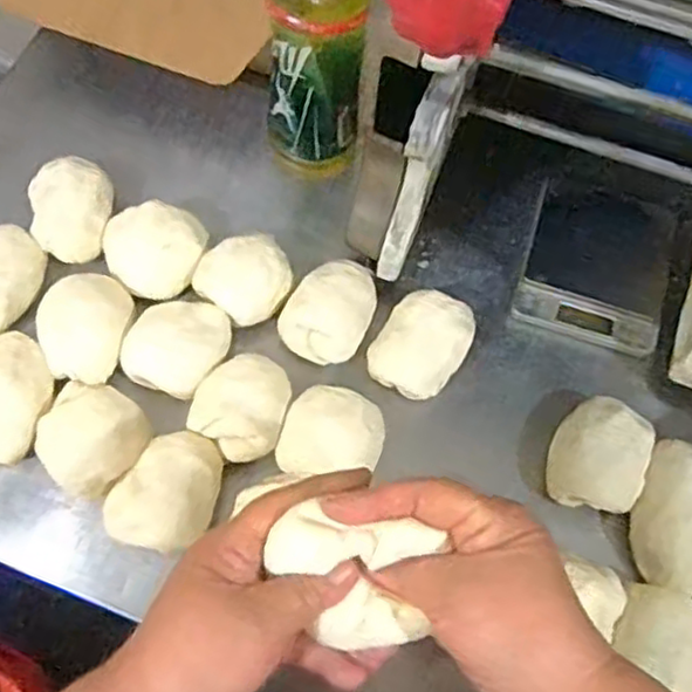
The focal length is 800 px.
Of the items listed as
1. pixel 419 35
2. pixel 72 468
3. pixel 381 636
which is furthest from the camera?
pixel 72 468

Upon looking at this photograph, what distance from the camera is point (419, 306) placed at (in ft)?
1.806

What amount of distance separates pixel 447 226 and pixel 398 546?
318 mm

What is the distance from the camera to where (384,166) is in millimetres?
509

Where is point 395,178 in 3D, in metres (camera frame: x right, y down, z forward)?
(0.031, -0.107, 0.511)

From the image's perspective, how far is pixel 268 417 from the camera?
51.4 cm

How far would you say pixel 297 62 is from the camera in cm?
52.6

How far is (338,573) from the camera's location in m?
0.357

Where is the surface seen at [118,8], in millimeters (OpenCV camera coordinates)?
(-178, -264, 618)

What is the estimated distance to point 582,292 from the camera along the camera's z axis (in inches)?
24.04

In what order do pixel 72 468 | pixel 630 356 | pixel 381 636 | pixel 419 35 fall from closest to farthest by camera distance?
pixel 419 35
pixel 381 636
pixel 72 468
pixel 630 356

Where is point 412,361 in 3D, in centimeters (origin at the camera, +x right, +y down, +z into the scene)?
(4.5, 1.0, 54.1)

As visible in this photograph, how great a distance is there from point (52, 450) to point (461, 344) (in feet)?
0.903

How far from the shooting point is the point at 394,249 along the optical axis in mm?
545

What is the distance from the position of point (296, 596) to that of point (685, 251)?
0.407 meters

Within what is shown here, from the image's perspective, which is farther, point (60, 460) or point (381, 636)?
point (60, 460)

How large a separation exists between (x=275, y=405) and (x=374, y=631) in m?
0.195

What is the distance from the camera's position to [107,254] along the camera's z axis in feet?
1.877

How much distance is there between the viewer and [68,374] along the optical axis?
20.97 inches

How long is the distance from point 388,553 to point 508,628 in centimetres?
5.9

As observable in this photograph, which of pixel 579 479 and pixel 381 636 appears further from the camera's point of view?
pixel 579 479

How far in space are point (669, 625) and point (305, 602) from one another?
267 mm

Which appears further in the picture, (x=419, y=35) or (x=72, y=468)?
(x=72, y=468)
